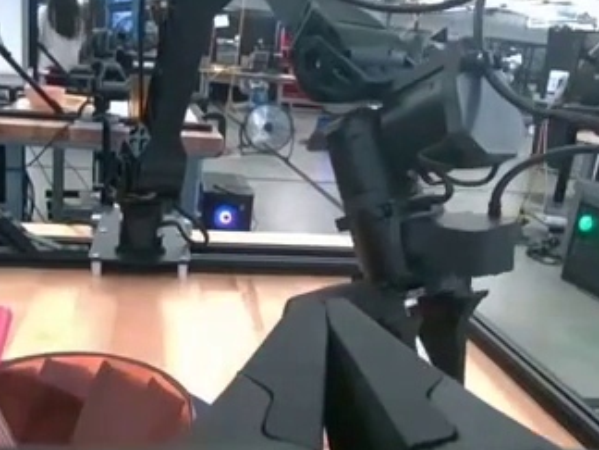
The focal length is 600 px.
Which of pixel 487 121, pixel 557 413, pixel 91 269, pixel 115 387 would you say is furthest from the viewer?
pixel 91 269

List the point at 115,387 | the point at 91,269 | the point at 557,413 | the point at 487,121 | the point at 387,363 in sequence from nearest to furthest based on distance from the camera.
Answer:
the point at 387,363, the point at 115,387, the point at 487,121, the point at 557,413, the point at 91,269

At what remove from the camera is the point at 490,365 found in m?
0.655

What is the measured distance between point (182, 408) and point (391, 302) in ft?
0.733

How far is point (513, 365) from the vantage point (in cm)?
64.1

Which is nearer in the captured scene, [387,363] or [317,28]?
[387,363]

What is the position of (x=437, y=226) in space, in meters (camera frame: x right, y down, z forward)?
(0.095, 0.001, 0.419)

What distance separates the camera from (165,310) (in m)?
0.690

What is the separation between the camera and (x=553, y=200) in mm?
4189

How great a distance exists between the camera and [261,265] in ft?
2.724

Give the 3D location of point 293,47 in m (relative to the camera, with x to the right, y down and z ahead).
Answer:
(-0.006, -0.143, 0.480)

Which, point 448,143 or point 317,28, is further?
point 317,28

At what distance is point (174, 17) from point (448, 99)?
0.340 meters

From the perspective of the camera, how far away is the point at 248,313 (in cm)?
70.6

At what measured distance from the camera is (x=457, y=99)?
1.254 feet

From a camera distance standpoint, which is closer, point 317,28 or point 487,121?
point 487,121

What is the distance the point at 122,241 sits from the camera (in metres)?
0.791

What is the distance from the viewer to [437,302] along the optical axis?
1.469ft

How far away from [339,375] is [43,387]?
0.207m

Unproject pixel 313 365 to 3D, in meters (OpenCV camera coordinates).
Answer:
(0.002, 0.018, 0.076)

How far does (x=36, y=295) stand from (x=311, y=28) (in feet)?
1.494

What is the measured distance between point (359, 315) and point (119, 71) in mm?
1997

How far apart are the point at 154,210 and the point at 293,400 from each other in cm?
72.7
